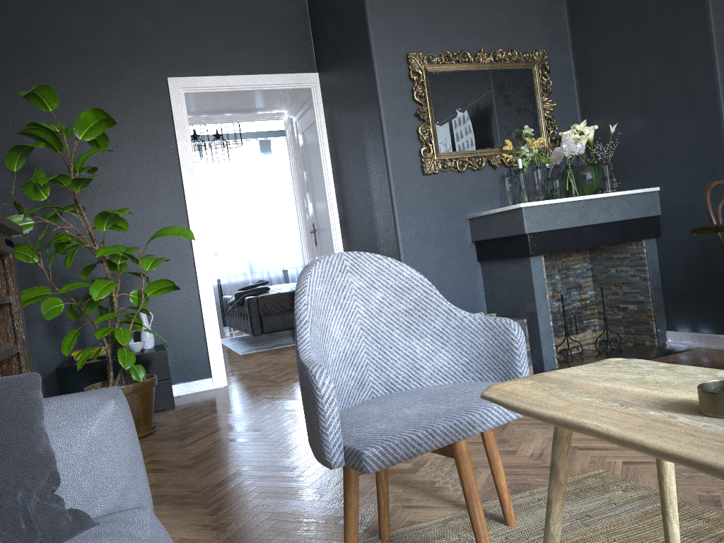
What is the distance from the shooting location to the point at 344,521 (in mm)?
1428

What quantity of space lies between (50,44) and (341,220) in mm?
2353

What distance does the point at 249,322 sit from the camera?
6.53 metres

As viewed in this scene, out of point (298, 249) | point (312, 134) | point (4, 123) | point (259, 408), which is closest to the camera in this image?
point (259, 408)

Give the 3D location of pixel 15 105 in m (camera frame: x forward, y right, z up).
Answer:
(4.21, -2.33, 1.18)

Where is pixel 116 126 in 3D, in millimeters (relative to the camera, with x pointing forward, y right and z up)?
(4424, -1734, 1091)

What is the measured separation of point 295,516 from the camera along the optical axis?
6.56 ft

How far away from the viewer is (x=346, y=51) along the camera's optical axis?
426 cm

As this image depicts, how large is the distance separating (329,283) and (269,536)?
81 cm

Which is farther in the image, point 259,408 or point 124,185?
point 124,185

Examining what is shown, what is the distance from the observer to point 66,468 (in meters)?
1.10

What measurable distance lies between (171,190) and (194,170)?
0.74ft

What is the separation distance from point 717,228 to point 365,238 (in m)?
2.43

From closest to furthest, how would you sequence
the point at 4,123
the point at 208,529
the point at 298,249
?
the point at 208,529 → the point at 4,123 → the point at 298,249

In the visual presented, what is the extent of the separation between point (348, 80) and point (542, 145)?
1391 mm

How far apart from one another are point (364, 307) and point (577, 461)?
992 mm

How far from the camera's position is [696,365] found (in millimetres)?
3251

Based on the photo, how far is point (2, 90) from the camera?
13.7 feet

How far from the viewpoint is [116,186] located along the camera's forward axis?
4419 mm

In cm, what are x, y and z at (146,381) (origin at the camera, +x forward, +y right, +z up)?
(334, -115, -53)

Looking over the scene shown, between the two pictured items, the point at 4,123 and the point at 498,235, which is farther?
the point at 4,123

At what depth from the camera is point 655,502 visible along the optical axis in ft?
5.69

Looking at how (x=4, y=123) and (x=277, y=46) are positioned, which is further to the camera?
(x=277, y=46)
